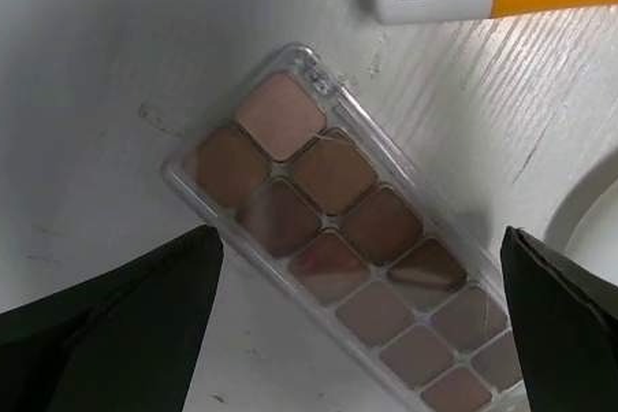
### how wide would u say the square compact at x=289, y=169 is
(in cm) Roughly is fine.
The true width of the square compact at x=289, y=169 is 6 cm.

